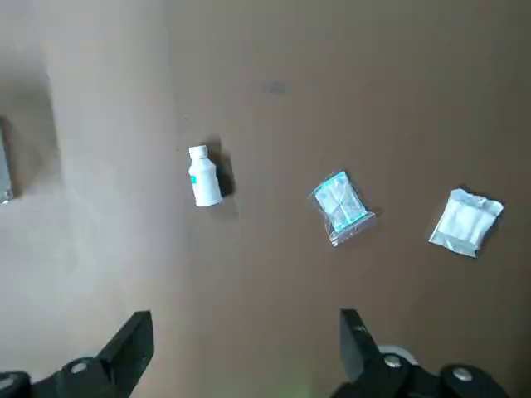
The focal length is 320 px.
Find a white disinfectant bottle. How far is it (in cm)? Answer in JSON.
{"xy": [202, 170], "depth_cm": 52.8}
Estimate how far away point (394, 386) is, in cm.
8.7
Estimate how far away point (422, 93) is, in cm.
53.3
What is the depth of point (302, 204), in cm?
57.8
